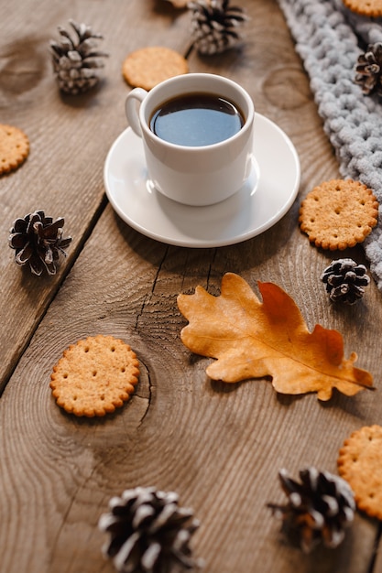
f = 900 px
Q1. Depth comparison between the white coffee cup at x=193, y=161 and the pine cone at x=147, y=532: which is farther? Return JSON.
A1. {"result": "white coffee cup"}

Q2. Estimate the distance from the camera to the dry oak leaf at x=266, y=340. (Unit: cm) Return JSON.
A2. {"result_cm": 54.9}

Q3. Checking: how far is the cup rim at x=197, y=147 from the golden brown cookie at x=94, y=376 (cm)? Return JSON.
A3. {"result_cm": 15.3}

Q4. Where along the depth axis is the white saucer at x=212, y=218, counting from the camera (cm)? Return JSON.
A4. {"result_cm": 59.4}

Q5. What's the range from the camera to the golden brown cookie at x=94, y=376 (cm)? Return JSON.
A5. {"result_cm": 54.4}

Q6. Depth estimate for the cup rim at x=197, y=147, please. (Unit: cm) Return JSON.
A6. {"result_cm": 55.1}

